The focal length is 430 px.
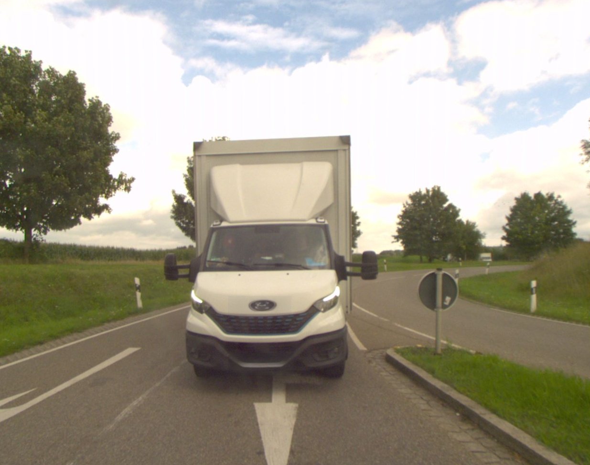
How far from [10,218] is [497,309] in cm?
2195

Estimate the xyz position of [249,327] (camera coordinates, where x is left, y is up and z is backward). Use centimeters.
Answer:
(58, -119, -530)

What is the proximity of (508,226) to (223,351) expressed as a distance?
2950 inches

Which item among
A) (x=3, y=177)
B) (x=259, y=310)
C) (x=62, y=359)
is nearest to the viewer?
(x=259, y=310)

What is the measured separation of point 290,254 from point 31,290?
9.36 m

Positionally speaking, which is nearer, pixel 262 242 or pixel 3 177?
pixel 262 242

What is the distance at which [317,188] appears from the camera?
7239 mm

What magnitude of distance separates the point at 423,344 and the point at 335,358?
4044 millimetres

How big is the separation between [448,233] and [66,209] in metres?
50.3

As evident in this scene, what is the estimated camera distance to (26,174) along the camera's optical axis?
68.7 feet

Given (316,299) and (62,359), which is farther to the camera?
(62,359)

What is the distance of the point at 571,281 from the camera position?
20.2 metres

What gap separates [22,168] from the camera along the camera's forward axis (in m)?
19.4

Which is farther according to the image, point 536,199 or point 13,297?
point 536,199

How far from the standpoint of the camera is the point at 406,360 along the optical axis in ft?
22.0

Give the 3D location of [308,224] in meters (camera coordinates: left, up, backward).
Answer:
(-0.18, 0.11, -6.84)

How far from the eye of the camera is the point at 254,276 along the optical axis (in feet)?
18.0

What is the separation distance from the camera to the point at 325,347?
205 inches

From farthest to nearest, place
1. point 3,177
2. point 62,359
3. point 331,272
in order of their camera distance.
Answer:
1. point 3,177
2. point 62,359
3. point 331,272

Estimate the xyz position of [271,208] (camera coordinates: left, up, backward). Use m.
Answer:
(0.41, 0.36, -6.94)

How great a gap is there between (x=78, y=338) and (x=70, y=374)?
133 inches

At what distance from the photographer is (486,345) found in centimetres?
894

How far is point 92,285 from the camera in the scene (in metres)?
14.9
